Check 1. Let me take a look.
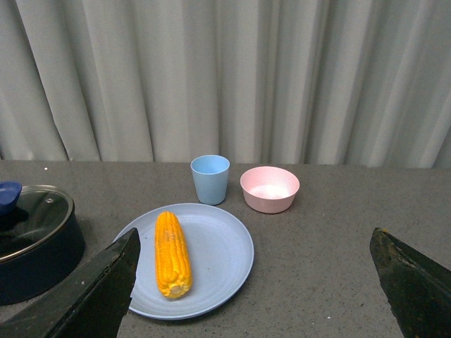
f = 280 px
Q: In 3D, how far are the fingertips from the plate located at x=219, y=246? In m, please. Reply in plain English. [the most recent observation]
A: Straight-line range from the fingertips to the plate located at x=219, y=246: 0.383 m.
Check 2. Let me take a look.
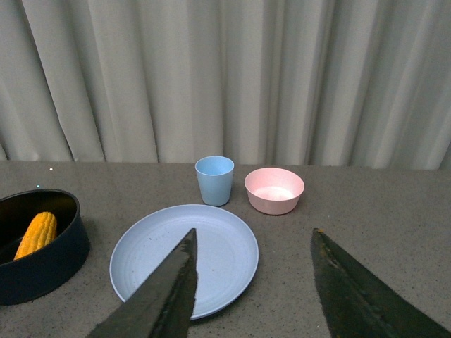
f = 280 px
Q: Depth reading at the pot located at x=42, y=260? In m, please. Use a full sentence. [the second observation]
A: Relative to the camera, the pot located at x=42, y=260 sits at a depth of 0.372 m.
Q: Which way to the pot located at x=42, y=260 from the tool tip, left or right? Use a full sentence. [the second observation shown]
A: The pot located at x=42, y=260 is positioned to the gripper's left.
